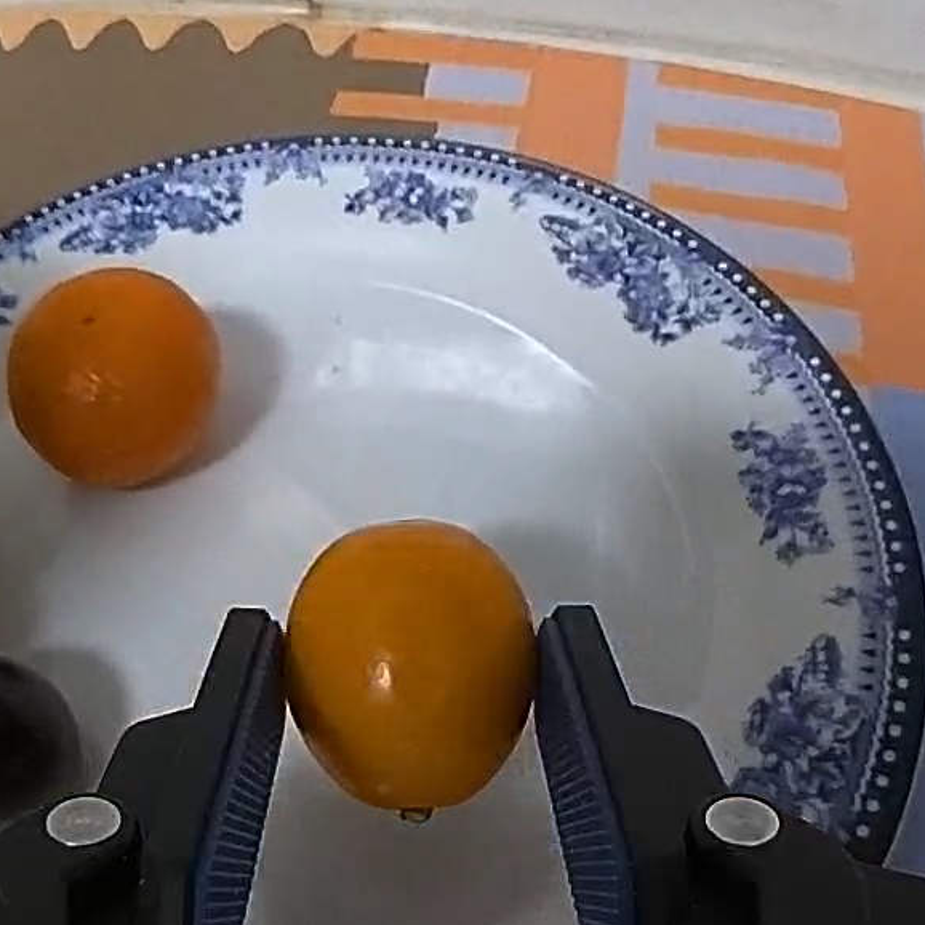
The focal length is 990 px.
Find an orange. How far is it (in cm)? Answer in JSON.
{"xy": [407, 623], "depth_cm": 10.7}
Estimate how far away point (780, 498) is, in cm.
16.5
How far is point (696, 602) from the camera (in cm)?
15.6
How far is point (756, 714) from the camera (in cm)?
14.0
